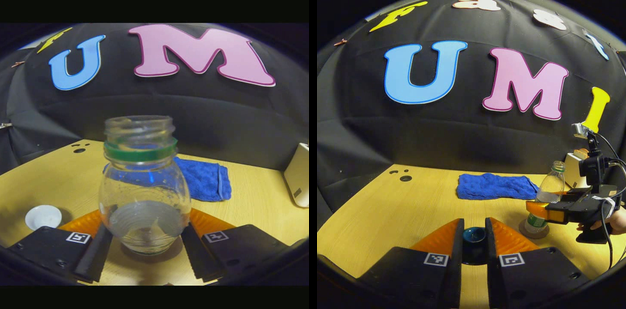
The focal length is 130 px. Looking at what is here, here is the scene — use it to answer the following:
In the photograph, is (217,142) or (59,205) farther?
(217,142)

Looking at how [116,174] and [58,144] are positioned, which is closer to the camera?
[116,174]

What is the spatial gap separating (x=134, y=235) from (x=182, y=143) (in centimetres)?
45.5

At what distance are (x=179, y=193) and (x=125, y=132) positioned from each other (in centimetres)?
5.6

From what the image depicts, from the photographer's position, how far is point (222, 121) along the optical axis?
0.38 metres

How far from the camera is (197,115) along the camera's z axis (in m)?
0.40

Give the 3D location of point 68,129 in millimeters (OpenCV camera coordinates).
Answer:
(-437, -157, 546)

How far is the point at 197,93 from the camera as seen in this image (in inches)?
13.60

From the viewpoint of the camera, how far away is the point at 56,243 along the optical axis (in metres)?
0.04

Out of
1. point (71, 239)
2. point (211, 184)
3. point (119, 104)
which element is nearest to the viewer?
point (71, 239)

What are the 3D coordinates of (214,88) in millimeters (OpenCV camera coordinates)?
(191, -240, 311)

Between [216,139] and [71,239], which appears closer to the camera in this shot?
[71,239]

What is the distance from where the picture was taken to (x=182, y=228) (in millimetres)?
88

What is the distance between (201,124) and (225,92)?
0.16 metres

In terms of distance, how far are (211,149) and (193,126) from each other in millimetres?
129

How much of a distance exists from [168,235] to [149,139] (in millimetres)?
81

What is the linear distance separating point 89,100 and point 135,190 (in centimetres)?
52.3

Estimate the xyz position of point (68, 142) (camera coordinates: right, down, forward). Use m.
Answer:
(-0.468, -0.088, 0.599)

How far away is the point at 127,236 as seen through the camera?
2.93 inches

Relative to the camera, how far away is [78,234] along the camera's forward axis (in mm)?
62

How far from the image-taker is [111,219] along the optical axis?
7.5 cm

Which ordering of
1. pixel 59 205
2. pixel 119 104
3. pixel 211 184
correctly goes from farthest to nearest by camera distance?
pixel 119 104
pixel 211 184
pixel 59 205

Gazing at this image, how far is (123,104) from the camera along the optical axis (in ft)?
1.42
